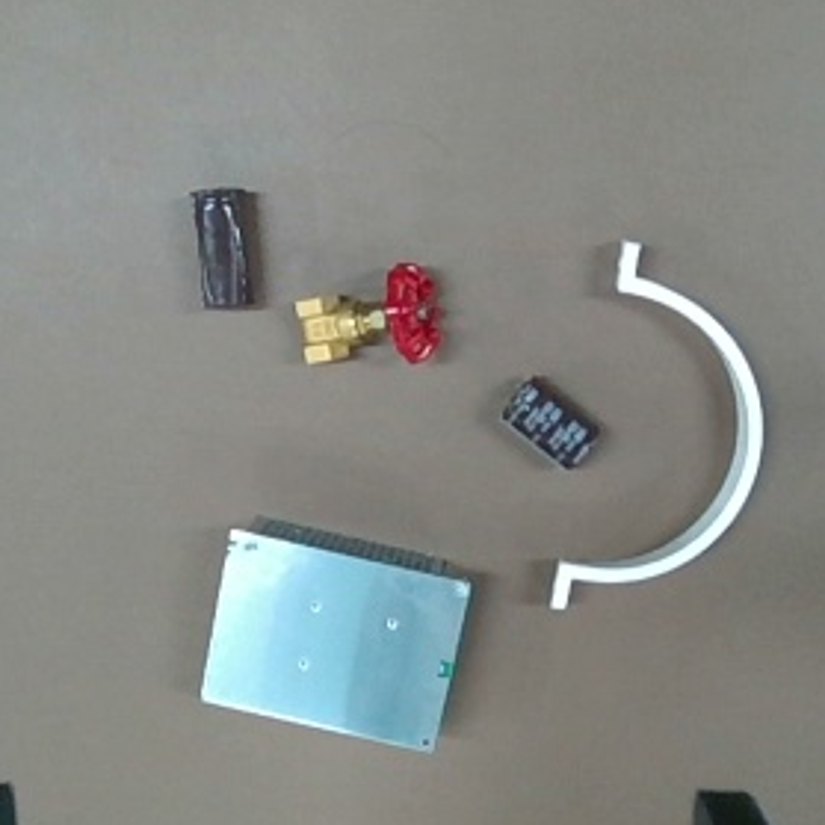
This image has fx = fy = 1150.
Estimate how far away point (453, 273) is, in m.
0.615
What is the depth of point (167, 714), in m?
0.661
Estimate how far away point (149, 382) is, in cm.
63.3
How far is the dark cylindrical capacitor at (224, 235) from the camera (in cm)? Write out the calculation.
Real size ≈ 6.1 cm
Opposite edges: (224, 187), (224, 306)
Apparent size = 306 − 187 = 119 px
Depth = focal length × real size ÷ apparent size = 1150 × 6.1 ÷ 119 = 58.9 cm
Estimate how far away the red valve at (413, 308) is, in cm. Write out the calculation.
Real size ≈ 4.9 cm
Opposite edges: (413, 264), (413, 362)
Apparent size = 362 − 264 = 98 px
Depth = focal length × real size ÷ apparent size = 1150 × 4.9 ÷ 98 = 57.5 cm
